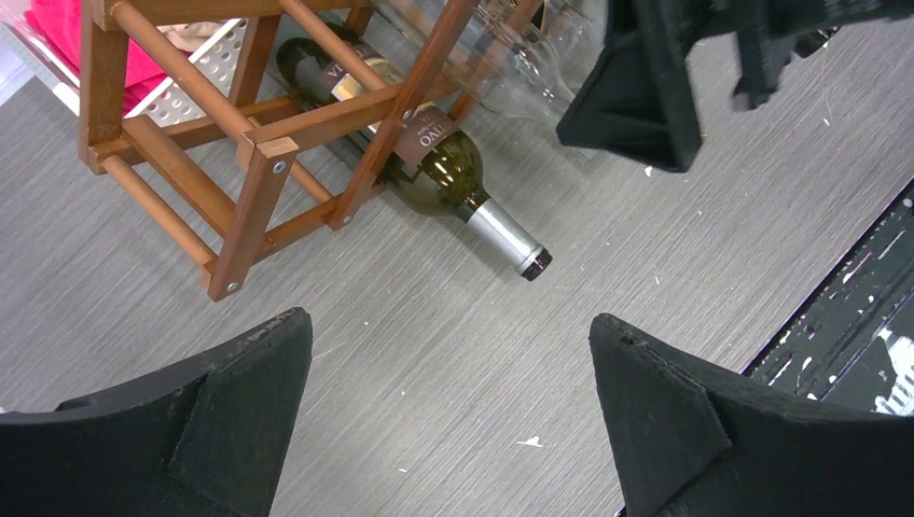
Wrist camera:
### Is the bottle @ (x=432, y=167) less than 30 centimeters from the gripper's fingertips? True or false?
True.

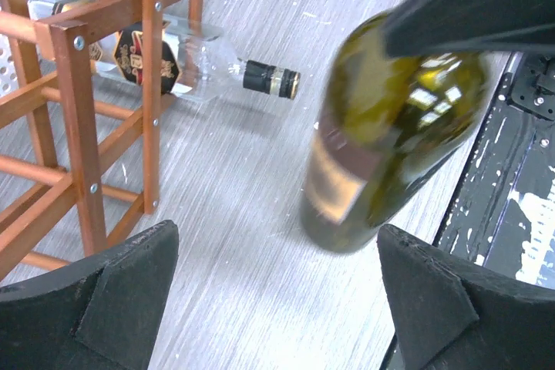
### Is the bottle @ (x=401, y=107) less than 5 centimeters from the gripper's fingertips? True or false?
False.

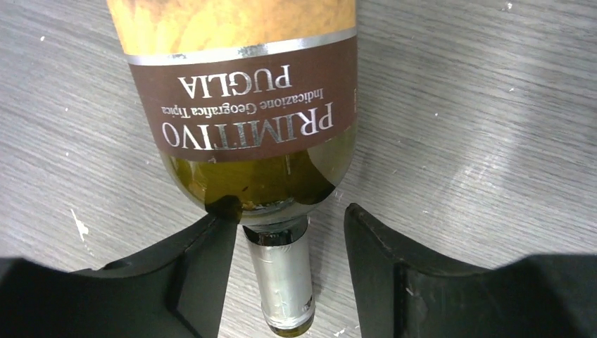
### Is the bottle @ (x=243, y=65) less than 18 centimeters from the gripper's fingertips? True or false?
True.

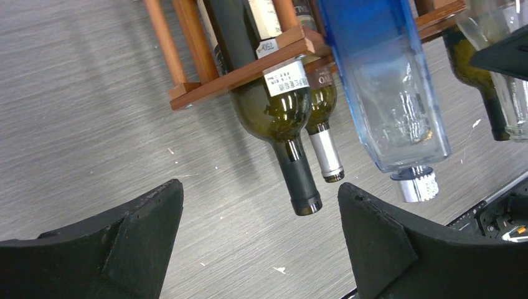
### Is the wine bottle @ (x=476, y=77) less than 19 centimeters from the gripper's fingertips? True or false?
False.

